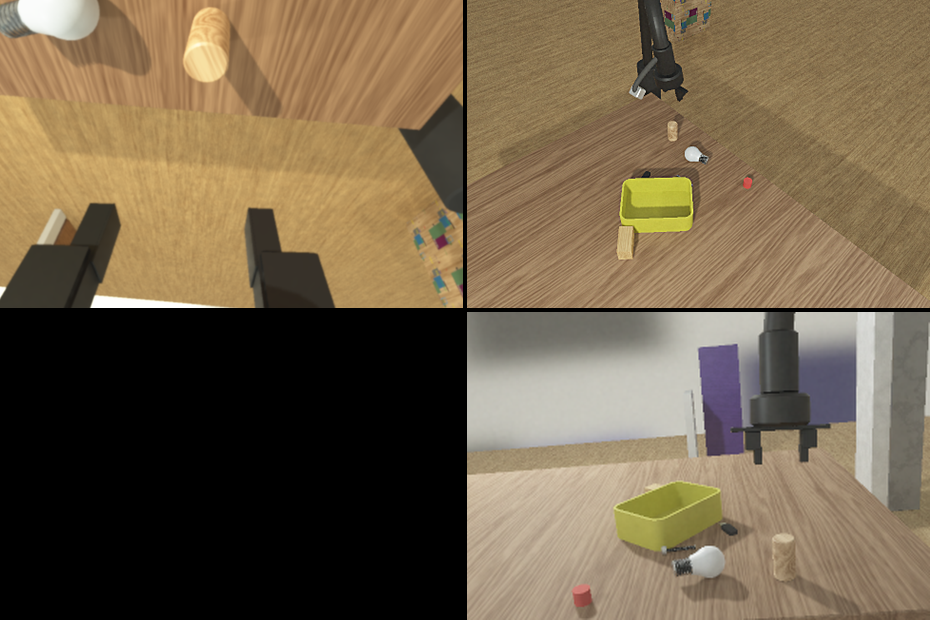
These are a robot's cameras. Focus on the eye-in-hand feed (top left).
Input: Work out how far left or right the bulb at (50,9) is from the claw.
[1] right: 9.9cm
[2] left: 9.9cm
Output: 2
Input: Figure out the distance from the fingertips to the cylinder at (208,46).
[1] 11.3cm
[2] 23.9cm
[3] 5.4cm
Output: 1
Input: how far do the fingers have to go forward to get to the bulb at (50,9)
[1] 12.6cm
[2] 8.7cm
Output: 1
